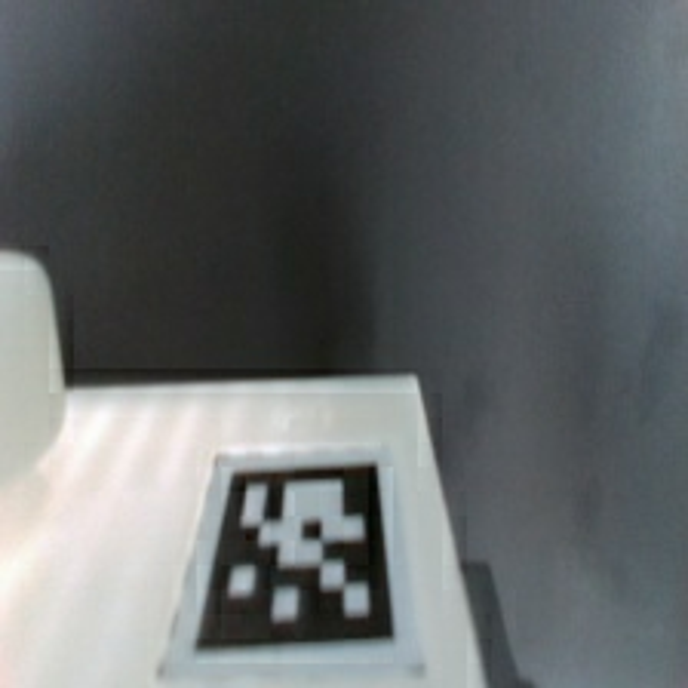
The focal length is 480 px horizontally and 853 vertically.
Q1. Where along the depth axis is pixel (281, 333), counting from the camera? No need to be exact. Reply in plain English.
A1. It's 4 in away.

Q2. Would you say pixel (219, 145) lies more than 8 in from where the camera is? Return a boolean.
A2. false

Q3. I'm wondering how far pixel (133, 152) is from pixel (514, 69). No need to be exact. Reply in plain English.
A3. Best guess: 3 in.

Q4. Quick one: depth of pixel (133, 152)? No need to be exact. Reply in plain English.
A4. Roughly 3 in from the viewpoint.

